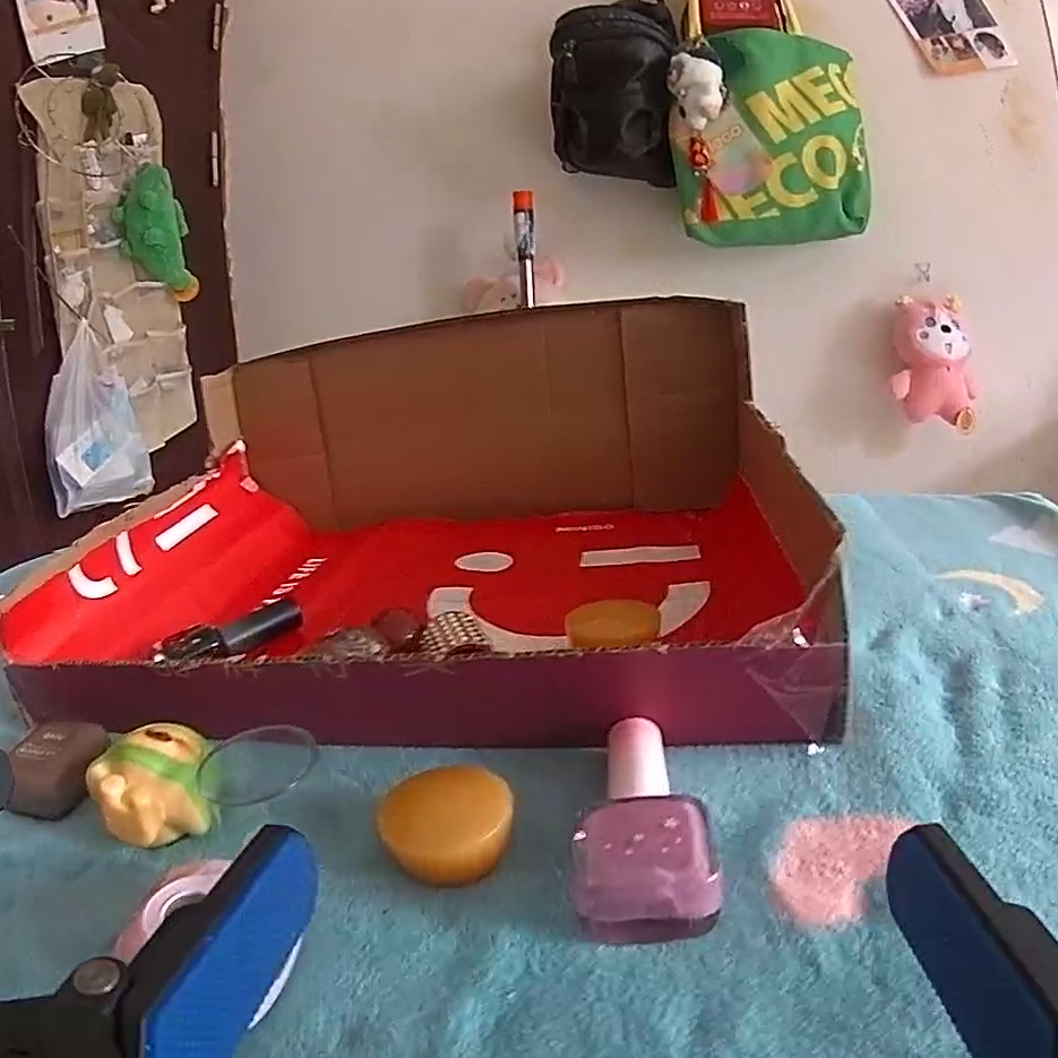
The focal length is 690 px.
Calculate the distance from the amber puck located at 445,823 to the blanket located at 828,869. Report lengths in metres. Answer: 0.101 m
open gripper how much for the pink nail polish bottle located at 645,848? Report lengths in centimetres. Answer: 3.3 cm
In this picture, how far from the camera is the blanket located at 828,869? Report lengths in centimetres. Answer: 16.7 cm
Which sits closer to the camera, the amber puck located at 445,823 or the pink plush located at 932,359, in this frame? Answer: the amber puck
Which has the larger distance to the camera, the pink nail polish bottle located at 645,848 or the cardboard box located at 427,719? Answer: the cardboard box
